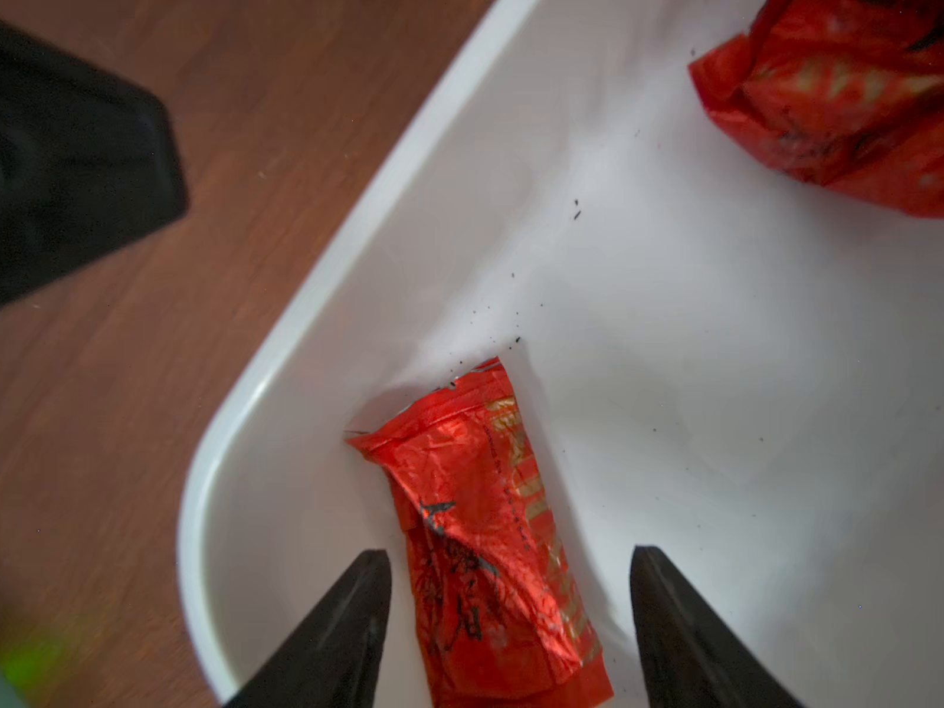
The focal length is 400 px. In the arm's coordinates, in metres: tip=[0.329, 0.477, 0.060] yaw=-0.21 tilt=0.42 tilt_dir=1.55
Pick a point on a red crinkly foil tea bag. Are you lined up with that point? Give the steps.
Red crinkly foil tea bag: at (505, 632)
Spot straight below the gripper: (525, 526)
Gap right in the picture ≈ -0.005 m
Gap up in the picture ≈ -0.028 m
Picture right, in the arm's axes = (cos(yaw), sin(yaw)) = (cos(-0.21), sin(-0.21)) = (0.978, -0.208)
Picture up, in the arm's axes = (-sin(yaw), cos(yaw)) = (0.208, 0.978)
Move = gap right × picture right + gap up × picture up = -0.005 × (0.978, -0.208) + (-0.028) × (0.208, 0.978) = (-0.011, -0.026) m
New position = tip + move = (0.329, 0.477) + (-0.011, -0.026) = (0.318, 0.451) m
Length of the move = √((-0.011)² + (-0.026)²) = 0.028 m
Lined up (within 0.02 m)? 0.028 ≥ 0.02, so no
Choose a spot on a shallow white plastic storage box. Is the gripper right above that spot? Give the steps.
Shallow white plastic storage box: at (805, 374)
Spot straight below the gripper: (525, 526)
Gap right in the picture ≈ 0.086 m
Gap up in the picture ≈ 0.043 m
Picture right, in the arm's axes = (cos(yaw), sin(yaw)) = (cos(-0.21), sin(-0.21)) = (0.978, -0.208)
Picture up, in the arm's axes = (-sin(yaw), cos(yaw)) = (0.208, 0.978)
Move = gap right × picture right + gap up × picture up = 0.086 × (0.978, -0.208) + 0.043 × (0.208, 0.978) = (0.093, 0.024) m
New position = tip + move = (0.329, 0.477) + (0.093, 0.024) = (0.422, 0.501) m
Length of the move = √(0.093² + 0.024²) = 0.096 m
Lined up (within 0.02 m)? 0.096 ≥ 0.02, so no
